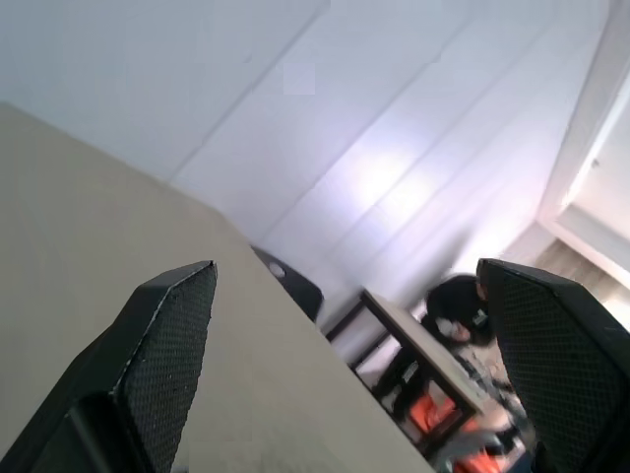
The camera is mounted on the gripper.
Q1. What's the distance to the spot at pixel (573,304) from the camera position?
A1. Around 71 millimetres.

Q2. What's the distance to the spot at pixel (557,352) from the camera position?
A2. Around 73 millimetres.

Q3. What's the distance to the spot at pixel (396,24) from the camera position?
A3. Around 895 millimetres.

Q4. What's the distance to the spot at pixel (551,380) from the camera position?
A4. Around 74 millimetres.

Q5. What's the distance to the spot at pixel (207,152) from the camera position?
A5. Around 858 millimetres.

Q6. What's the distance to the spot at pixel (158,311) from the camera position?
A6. Around 71 millimetres.

